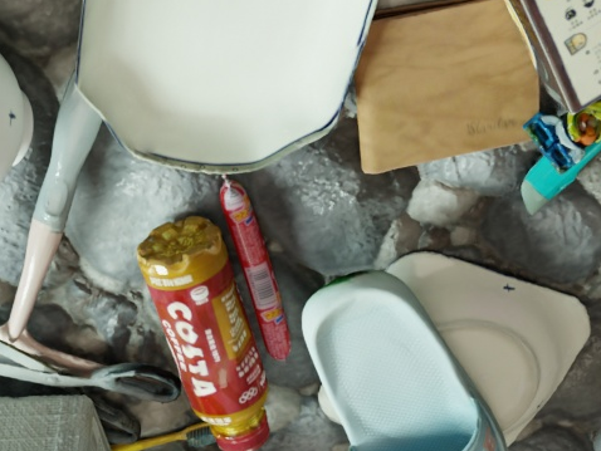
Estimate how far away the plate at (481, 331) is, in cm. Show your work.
Edges: (396, 260), (521, 436)
Real size ≈ 15.3 cm
Size in pixels = √((521 − 396)² + (436 − 260)²) = 216 px
Focal length ≈ 1150 px
Distance = focal length × real size / size in pixels = 1150 × 15.3 / 216 = 81.5 cm
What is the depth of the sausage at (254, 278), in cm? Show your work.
Edges: (228, 176), (285, 360)
Real size ≈ 12.9 cm
Size in pixels = √((285 − 228)² + (360 − 176)²) = 193 px
Distance = focal length × real size / size in pixels = 1150 × 12.9 / 193 = 76.9 cm
